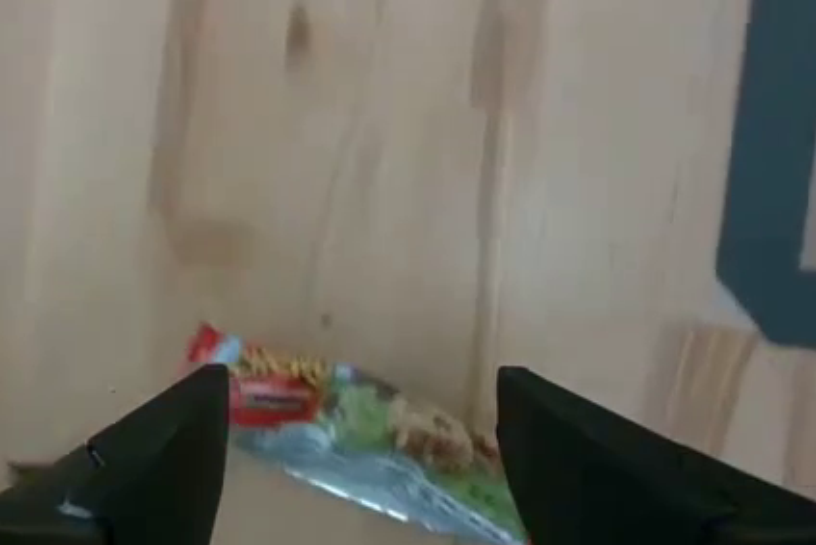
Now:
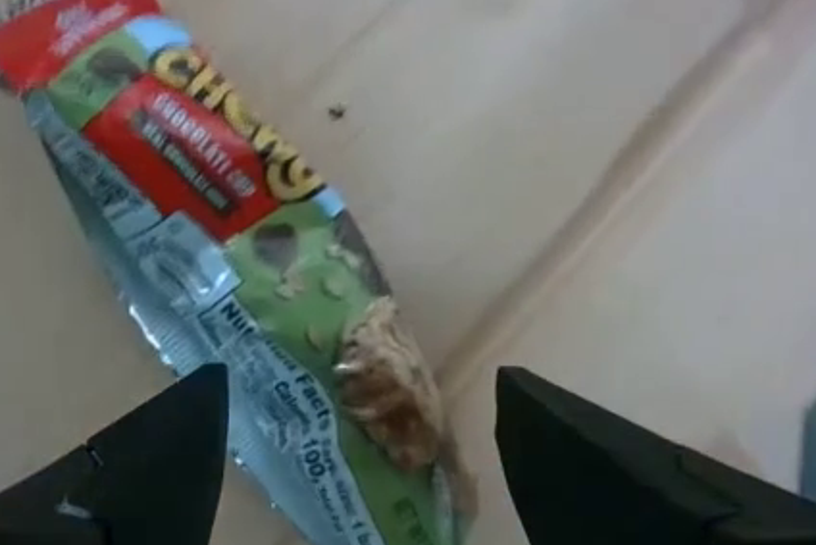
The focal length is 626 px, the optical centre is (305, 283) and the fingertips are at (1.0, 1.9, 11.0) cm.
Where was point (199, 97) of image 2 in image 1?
[258, 372]
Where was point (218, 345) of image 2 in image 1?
[347, 467]
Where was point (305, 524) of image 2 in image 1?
[449, 529]
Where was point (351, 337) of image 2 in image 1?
[393, 427]
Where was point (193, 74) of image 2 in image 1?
[249, 363]
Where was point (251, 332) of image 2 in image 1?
[352, 453]
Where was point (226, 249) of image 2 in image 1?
[315, 423]
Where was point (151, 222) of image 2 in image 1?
[274, 435]
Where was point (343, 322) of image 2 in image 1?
[385, 421]
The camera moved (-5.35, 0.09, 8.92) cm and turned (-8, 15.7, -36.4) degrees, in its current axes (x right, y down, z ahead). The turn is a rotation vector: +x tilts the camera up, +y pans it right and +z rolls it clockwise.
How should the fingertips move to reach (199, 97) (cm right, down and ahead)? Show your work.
In image 1: (258, 372)
Lens distortion: small
With the camera's turn undone = (258, 372) rotated by (8, -15.7, 36.4) degrees = (70, 189)
Parallax in x = 70 - 199 = -129 px
Pixels from centre = 70 - 305 = -235 px
Depth = (focal length * move right - pixels from centre * move ahead) / parallax = (626 * (-5.35) - (-235) * 8.92) / (-129) = (-3349.1 - (-2096.2)) / (-129) = -1252.9 / (-129) = 9.7 cm
Right of the camera = (x - centre x) * depth / focal length = (199 - 305) * 9.7 / 626 = -1.6 cm
Down from the camera = (y - centre y) * depth / focal length = (97 - 283) * 9.7 / 626 = -2.9 cm
Offset = (right, down, depth) - fingertips = (-1.6, -2.9, 9.7) - (1.0, 1.9, 11.0) = (-2.6, -4.8, -1.3) cm
Is that point where the fingertips would close? no
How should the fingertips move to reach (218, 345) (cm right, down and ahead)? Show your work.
In image 1: (347, 467)
Lens distortion: small
With the camera's turn undone = (347, 467) rotated by (8, -15.7, 36.4) degrees = (93, 321)
Parallax in x = 93 - 218 = -125 px
Pixels from centre = 93 - 305 = -212 px
Depth = (focal length * move right - pixels from centre * move ahead) / parallax = (626 * (-5.35) - (-212) * 8.92) / (-125) = (-3349.1 - (-1891.04)) / (-125) = -1458.06 / (-125) = 11.7 cm
Right of the camera = (x - centre x) * depth / focal length = (218 - 305) * 11.7 / 626 = -1.6 cm
Down from the camera = (y - centre y) * depth / focal length = (345 - 283) * 11.7 / 626 = 1.2 cm
Offset = (right, down, depth) - fingertips = (-1.6, 1.2, 11.7) - (1.0, 1.9, 11.0) = (-2.6, -0.7, 0.7) cm
Is that point where the fingertips would close? maybe
